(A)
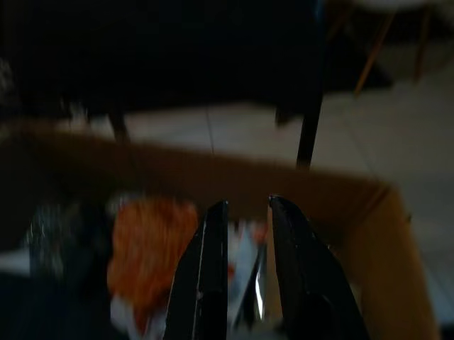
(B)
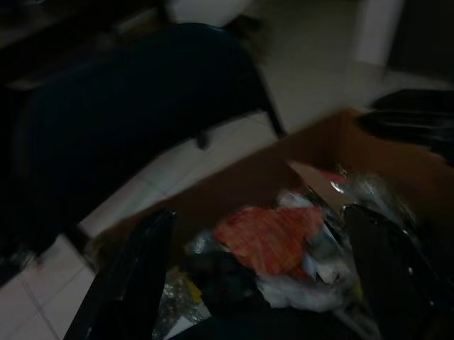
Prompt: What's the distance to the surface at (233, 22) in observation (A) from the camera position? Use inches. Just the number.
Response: 13.7

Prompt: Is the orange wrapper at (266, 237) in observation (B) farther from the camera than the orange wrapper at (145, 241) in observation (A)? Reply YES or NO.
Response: YES

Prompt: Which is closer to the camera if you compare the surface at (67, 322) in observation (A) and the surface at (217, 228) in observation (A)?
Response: surface at (217, 228) in observation (A)

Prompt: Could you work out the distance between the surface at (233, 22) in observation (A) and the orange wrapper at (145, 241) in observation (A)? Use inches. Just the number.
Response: 10.7

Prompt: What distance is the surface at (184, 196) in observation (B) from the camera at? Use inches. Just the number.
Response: 17.3

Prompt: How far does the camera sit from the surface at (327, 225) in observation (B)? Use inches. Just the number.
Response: 18.8

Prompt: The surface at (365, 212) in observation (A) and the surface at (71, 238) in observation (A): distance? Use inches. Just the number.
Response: 13.2

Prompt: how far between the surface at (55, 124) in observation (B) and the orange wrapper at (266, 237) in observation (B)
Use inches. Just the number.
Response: 13.0

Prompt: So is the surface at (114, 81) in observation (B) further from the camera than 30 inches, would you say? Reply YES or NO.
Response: NO

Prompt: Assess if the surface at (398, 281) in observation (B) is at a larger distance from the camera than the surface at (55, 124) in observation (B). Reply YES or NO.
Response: NO

